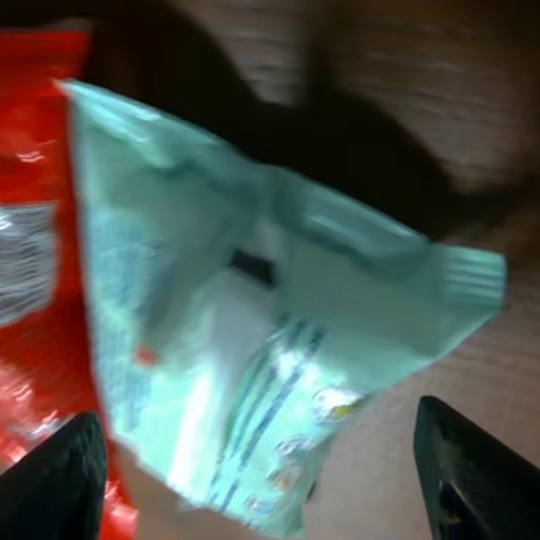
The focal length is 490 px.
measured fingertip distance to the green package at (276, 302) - 3.2 cm
